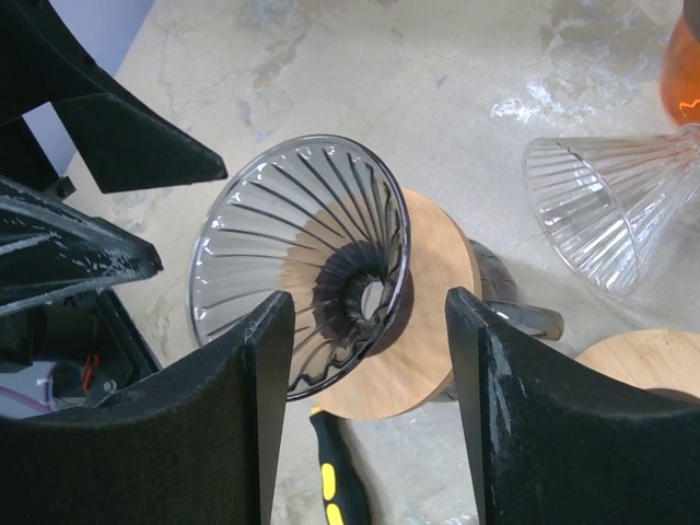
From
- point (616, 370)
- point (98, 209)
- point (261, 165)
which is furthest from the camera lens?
point (98, 209)

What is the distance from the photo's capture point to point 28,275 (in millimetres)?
183

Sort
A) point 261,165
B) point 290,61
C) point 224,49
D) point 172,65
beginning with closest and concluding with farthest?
point 261,165
point 290,61
point 224,49
point 172,65

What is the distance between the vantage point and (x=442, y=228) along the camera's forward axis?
0.224 m

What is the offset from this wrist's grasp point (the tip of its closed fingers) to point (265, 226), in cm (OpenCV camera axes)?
(-4.4, -4.5, 8.4)

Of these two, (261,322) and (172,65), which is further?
(172,65)

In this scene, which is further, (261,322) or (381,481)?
(381,481)

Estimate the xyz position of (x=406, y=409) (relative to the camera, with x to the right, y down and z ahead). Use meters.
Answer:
(0.026, 0.067, 0.216)

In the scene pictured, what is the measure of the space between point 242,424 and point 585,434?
2.61 inches

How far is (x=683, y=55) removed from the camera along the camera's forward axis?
0.229 m

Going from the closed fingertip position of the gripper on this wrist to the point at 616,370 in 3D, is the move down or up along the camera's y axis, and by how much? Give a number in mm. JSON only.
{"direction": "down", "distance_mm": 28}

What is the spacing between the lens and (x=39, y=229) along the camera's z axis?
0.171 meters

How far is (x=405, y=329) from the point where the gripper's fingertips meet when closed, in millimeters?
79

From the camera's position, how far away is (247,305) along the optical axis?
8.81 inches

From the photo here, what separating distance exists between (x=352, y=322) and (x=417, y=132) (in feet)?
0.628

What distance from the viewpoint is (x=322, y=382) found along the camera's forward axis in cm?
16.9

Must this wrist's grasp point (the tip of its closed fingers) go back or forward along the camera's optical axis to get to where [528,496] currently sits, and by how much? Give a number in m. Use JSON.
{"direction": "back", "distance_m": 0.074}

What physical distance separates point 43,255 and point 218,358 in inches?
4.48

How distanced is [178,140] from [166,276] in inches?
12.42

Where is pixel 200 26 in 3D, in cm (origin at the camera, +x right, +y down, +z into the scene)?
(-17.9, -28.4, 58.1)

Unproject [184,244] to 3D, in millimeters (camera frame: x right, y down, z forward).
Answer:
(-179, -19, 522)

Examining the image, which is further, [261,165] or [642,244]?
[642,244]

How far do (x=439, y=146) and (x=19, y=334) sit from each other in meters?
0.429

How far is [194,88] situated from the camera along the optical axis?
0.560 m

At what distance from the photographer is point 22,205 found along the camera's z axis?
165 millimetres

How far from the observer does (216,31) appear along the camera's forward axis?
56.1cm

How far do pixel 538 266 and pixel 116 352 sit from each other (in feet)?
1.439
